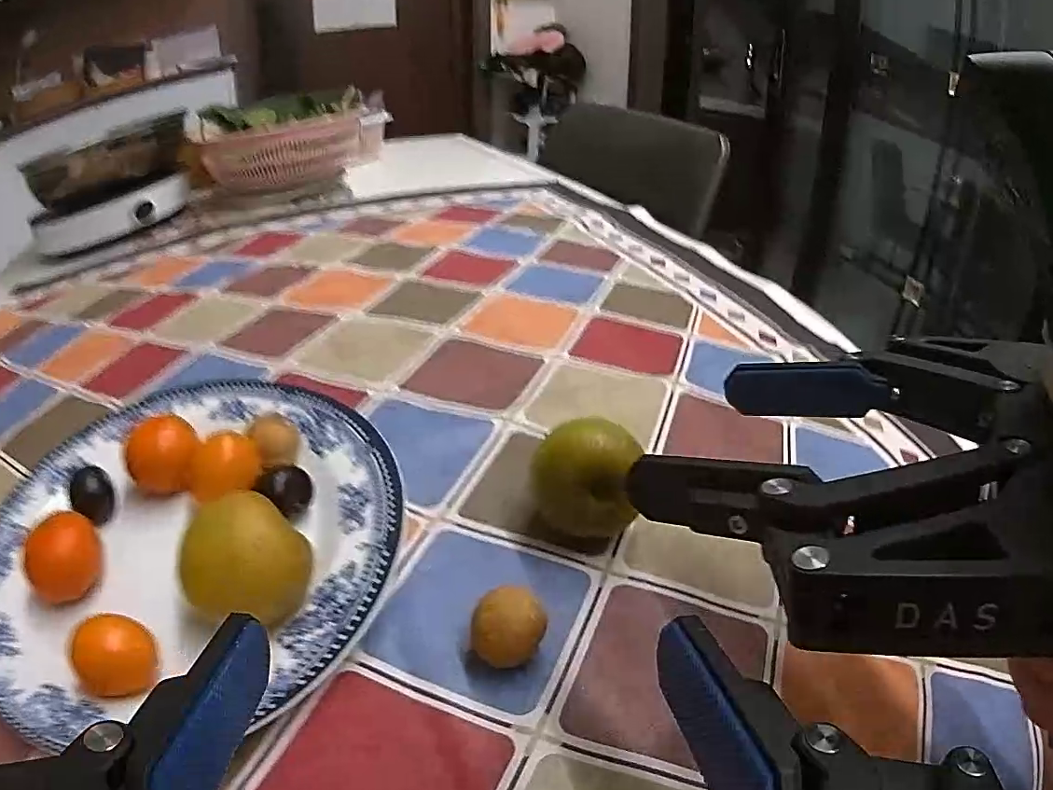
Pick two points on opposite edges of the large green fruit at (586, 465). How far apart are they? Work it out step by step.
Real size ≈ 4.8 cm
Opposite edges: (579, 538), (591, 417)
Apparent size = √((591 − 579)² + (538 − 417)²) = 122 px
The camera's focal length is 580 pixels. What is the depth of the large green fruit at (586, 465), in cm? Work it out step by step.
Depth = focal length × real size / apparent size = 580 × 4.8 / 122 = 22.8 cm
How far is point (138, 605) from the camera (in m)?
0.206
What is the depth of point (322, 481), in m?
0.255
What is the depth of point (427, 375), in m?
0.333
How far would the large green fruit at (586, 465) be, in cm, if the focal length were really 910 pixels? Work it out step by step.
Depth = focal length × real size / apparent size = 910 × 4.8 / 122 = 35.8 cm
